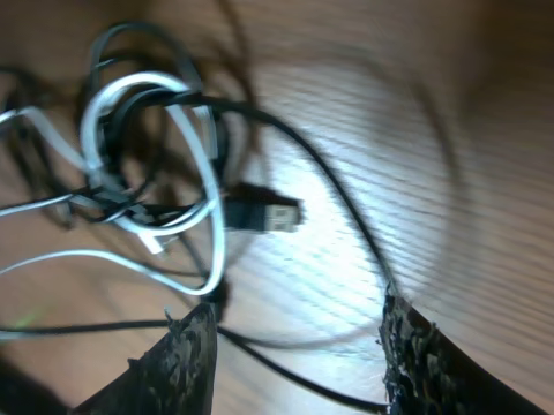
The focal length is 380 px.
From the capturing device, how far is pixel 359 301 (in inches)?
6.73

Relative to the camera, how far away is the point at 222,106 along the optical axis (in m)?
0.157

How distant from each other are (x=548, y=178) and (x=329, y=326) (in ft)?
0.371

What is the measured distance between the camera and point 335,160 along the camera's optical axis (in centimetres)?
14.9

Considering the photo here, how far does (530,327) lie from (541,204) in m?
0.053

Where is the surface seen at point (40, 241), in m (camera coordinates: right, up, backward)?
(-0.154, -0.022, -0.249)

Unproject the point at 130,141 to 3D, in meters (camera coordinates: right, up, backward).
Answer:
(-0.071, 0.033, -0.186)

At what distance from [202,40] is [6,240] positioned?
21.5 cm

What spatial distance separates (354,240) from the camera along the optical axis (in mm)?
159

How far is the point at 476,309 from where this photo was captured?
15.0cm

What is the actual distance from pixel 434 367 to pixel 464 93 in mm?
93

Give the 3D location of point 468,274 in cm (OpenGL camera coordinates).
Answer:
(7.6, -2.7, -14.6)

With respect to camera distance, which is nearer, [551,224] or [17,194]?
[551,224]

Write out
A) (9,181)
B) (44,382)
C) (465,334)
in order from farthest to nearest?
(44,382)
(9,181)
(465,334)

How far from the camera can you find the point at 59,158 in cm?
21.1

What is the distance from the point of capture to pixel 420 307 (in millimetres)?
160

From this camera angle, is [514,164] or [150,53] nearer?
[514,164]

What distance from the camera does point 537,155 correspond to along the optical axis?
4.74 inches

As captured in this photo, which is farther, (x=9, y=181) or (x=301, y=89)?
(x=9, y=181)

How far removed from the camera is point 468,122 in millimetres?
125

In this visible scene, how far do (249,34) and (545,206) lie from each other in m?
0.124

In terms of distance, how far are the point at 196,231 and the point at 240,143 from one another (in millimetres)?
56

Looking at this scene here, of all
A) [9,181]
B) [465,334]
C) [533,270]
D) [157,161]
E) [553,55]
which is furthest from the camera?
[9,181]
